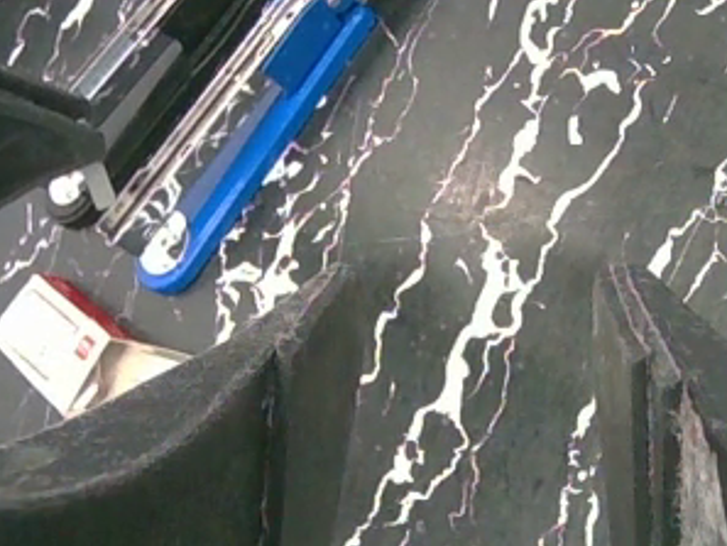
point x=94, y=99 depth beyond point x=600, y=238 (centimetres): 13.5
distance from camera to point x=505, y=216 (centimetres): 34.3
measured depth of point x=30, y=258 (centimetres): 50.5
